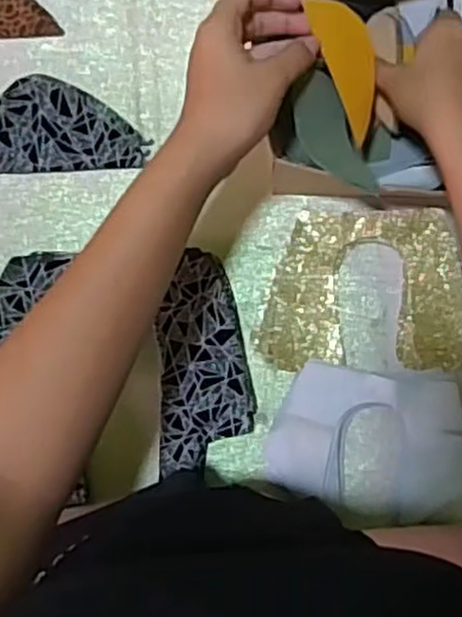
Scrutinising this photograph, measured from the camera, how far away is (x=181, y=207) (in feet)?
1.339

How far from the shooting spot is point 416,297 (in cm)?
57.7

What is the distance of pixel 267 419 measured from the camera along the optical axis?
59.0 centimetres

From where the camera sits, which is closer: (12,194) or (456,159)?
(456,159)

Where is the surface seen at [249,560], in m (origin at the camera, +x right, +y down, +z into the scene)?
(0.013, 0.162, 0.476)

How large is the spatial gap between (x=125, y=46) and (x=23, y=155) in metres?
0.119

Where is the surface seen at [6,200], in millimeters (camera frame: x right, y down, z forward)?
(-173, -84, 596)

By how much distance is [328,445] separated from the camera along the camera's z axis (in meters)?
0.561

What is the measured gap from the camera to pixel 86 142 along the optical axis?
587mm

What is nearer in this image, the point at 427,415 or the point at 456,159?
the point at 456,159

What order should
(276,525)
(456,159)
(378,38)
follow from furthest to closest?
(378,38) → (276,525) → (456,159)

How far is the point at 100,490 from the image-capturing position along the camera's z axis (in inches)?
22.95

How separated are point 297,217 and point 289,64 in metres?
0.174

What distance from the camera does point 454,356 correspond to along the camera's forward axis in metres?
0.571

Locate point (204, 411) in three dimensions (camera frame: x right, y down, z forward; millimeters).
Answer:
(-19, 79, 572)

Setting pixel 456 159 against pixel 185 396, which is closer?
pixel 456 159

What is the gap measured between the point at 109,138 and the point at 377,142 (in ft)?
0.686

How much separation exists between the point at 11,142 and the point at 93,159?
0.063m

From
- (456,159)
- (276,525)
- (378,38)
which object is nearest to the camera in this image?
(456,159)

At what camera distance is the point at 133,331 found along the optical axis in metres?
0.405

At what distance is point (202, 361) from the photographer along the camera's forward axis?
568mm

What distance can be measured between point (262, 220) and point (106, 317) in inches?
8.97

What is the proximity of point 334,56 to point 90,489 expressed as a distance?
365mm
